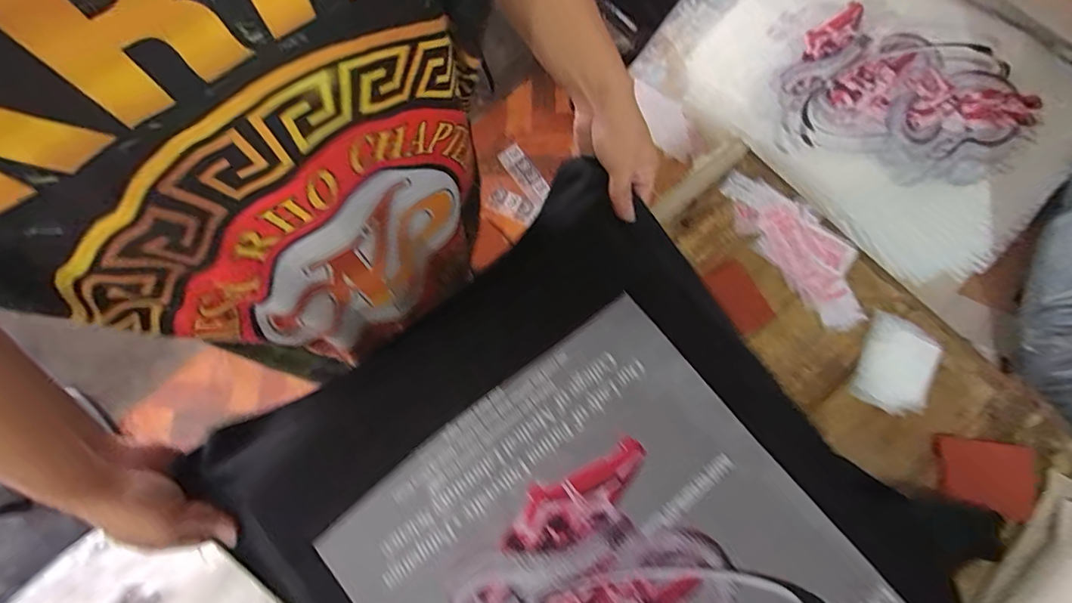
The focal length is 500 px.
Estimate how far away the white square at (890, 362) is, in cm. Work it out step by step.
Opposite edges: (912, 322), (882, 410)
Actual size ≈ 10.2 cm
Size in pixels = √((912 - 882)² + (410 - 322)²) = 93 px
Distance = focal length · actual size / size in pixels = 500 · 10.2 / 93 = 54.8 cm
